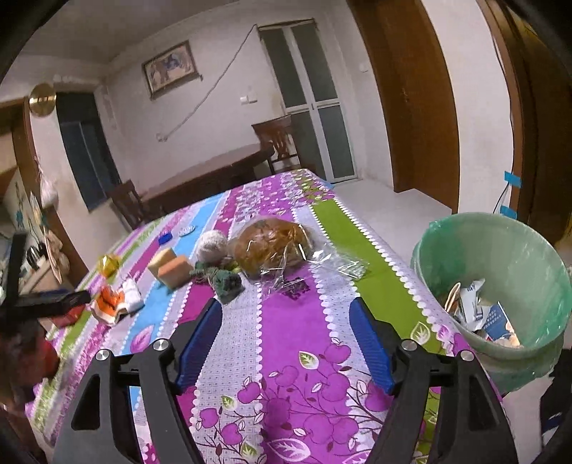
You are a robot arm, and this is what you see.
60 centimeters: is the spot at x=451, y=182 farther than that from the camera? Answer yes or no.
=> yes
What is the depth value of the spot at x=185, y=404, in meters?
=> 0.125 meters
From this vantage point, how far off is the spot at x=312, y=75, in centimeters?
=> 189.8 centimeters
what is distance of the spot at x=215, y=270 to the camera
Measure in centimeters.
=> 24.5 centimeters
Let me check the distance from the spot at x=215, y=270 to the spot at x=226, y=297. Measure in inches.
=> 1.4 inches
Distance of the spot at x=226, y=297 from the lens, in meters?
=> 0.229 meters
